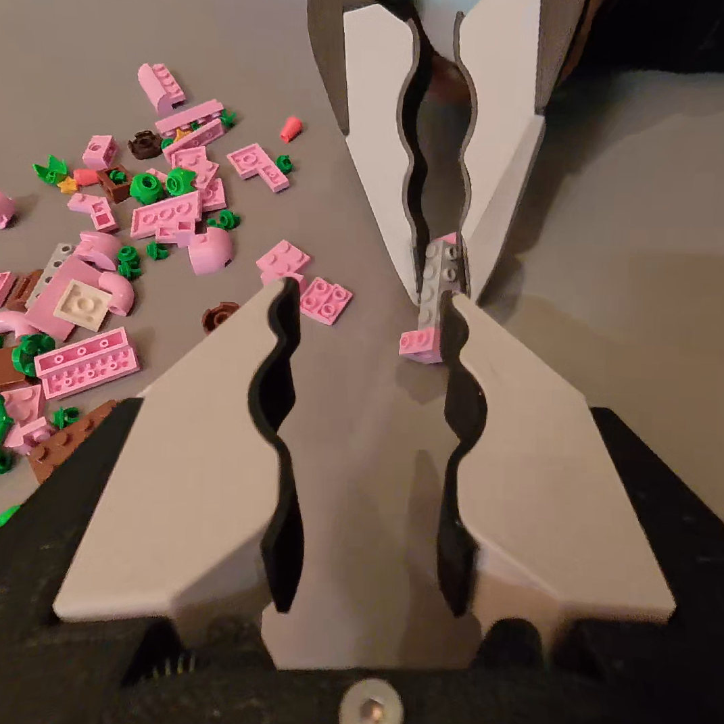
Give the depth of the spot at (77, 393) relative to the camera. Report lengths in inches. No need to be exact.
About 8 in from the camera.
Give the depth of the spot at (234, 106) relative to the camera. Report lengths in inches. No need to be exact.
About 11 in from the camera.
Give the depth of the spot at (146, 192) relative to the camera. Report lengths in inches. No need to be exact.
About 9 in from the camera.
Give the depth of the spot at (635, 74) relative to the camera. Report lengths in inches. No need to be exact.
About 11 in from the camera.
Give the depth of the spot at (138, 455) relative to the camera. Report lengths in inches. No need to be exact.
About 3 in from the camera.
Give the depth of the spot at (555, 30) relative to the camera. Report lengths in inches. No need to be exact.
About 6 in from the camera.
